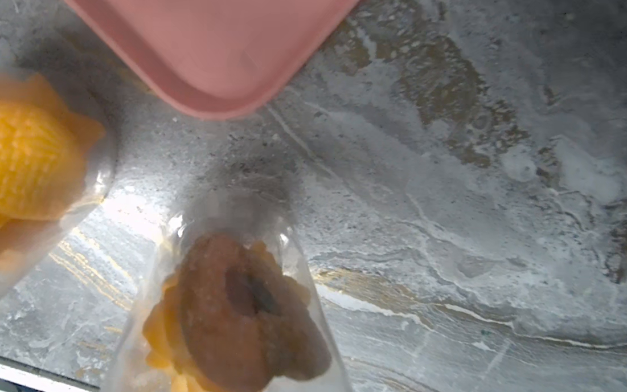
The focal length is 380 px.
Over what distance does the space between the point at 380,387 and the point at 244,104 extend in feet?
0.520

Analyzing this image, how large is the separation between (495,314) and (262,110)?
0.492ft

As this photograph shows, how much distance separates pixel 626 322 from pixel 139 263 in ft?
0.795

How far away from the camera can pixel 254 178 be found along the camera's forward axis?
17.3 cm

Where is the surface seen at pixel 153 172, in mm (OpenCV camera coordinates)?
(-73, -10, 163)

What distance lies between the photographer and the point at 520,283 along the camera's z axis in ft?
0.689

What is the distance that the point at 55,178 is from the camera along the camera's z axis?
11.0 cm

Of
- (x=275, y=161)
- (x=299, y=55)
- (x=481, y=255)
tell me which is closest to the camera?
(x=299, y=55)

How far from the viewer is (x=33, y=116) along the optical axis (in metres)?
0.103

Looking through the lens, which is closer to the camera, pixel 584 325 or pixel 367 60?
pixel 367 60

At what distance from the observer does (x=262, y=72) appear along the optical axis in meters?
0.159

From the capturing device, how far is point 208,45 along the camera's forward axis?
152 mm

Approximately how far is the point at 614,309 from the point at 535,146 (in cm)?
9.3

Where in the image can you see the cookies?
(241, 323)

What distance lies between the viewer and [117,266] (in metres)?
0.172

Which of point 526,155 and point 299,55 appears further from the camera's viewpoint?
point 526,155

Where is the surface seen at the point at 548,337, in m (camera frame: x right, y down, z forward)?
(0.114, 0.067, 0.221)

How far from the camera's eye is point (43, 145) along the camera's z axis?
0.104 m
